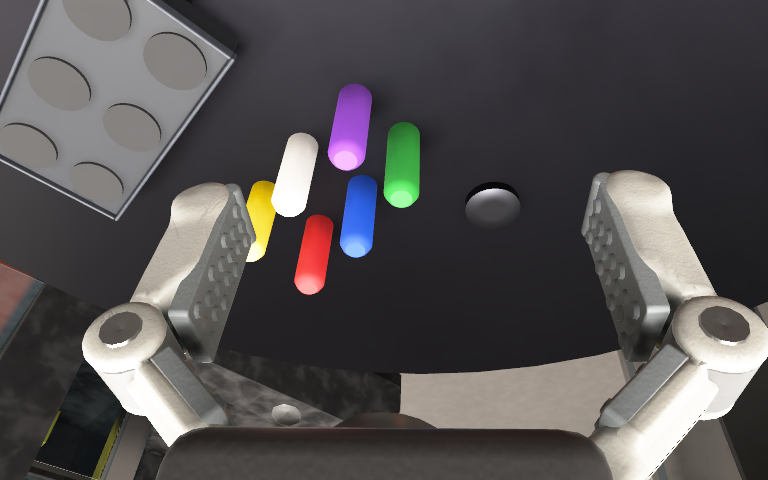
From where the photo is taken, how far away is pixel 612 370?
2.111 meters

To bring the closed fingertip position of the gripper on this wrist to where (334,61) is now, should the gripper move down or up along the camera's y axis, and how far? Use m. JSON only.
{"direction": "up", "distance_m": 0.135}

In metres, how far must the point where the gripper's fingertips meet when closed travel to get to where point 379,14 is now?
0.349

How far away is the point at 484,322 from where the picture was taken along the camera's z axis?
69.1 cm

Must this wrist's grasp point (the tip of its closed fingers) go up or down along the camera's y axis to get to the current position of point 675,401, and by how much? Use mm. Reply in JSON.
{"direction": "down", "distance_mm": 29}

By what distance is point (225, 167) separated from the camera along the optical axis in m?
0.540

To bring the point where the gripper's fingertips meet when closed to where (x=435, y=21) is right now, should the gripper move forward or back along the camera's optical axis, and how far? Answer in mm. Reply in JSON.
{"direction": "forward", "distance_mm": 311}

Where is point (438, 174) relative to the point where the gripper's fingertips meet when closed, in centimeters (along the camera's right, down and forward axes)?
(4.5, -5.3, 41.4)

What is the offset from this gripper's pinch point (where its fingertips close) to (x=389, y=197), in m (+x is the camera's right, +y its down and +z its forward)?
(-0.002, -0.025, 0.325)

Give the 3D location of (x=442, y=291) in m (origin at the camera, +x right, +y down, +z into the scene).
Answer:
(0.067, 0.059, 0.654)

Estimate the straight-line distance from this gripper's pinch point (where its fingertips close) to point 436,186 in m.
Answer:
0.429

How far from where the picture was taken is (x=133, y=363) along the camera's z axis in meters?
0.088

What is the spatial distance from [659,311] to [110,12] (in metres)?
0.428

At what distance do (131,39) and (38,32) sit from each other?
0.224 ft

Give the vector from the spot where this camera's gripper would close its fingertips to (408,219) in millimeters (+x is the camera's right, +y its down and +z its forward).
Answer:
(18, -13, 457)

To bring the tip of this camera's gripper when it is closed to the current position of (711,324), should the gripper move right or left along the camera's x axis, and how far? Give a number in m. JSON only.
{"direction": "right", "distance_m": 0.041}

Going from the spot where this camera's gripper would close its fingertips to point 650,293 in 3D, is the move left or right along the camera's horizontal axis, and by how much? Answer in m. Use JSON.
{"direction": "right", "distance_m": 0.035}

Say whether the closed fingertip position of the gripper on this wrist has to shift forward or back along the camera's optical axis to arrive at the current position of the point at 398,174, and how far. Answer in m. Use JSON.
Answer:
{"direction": "forward", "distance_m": 0.325}

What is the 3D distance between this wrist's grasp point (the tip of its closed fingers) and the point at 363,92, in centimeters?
36.5

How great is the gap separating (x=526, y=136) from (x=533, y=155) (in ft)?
0.073
